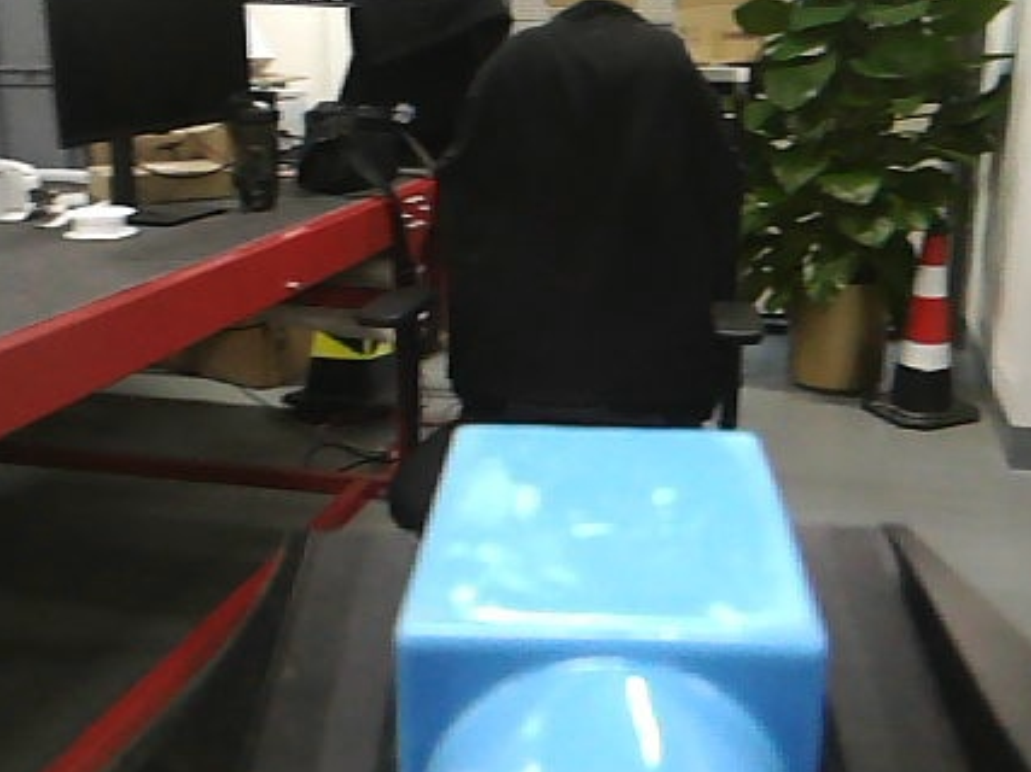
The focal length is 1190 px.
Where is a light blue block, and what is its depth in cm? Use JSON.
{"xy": [609, 650], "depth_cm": 8.0}
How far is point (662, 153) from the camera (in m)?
2.079
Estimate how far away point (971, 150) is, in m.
3.269
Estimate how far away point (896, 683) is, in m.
0.090
